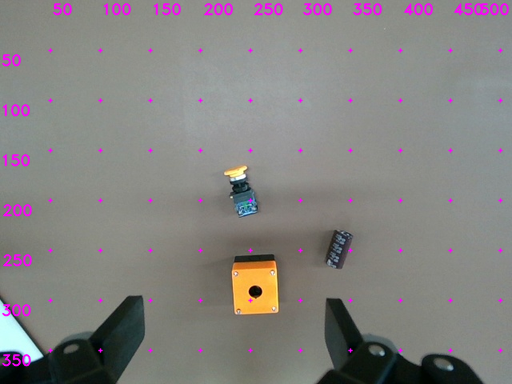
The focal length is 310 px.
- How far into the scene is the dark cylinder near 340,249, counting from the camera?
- 20.6 inches
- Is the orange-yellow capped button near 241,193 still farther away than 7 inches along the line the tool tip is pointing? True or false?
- true
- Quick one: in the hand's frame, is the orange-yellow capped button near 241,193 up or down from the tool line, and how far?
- up by 0.8 inches
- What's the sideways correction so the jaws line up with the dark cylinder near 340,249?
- right by 6.0 inches
